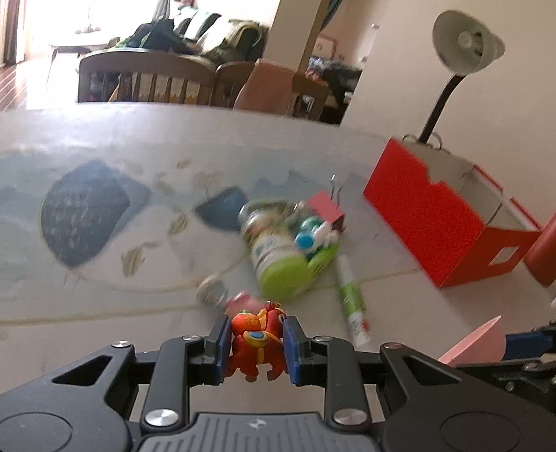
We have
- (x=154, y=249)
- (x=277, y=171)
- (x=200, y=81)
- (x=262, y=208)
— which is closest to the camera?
(x=154, y=249)

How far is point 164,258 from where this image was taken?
276 mm

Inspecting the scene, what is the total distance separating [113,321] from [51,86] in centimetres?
343.7

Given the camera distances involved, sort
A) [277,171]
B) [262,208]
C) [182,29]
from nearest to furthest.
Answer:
[262,208] < [277,171] < [182,29]

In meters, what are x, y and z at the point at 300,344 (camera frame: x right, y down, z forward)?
(0.008, 0.041, 0.106)

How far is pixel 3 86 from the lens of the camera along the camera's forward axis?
230.2 cm

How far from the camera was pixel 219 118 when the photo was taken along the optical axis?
0.58m

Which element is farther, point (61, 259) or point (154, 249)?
point (154, 249)

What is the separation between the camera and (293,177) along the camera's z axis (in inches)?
18.71

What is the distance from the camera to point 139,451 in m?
0.04

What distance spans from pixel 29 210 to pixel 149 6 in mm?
4659

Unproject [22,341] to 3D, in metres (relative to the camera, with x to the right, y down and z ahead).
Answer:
(-0.182, 0.081, 0.165)

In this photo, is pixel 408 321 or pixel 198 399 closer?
pixel 198 399

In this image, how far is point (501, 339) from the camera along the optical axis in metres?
0.15

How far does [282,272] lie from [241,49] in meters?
2.00

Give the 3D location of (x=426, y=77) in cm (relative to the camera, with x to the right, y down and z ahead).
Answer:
(52.0, -51.9, 94.6)

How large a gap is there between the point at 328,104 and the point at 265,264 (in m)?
3.53

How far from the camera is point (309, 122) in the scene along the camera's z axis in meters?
0.72

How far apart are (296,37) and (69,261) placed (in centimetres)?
218.2

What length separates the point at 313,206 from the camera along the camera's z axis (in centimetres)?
39.8

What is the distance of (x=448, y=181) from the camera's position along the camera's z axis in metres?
0.56

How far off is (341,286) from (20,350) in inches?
11.20

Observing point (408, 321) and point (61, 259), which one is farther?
point (408, 321)
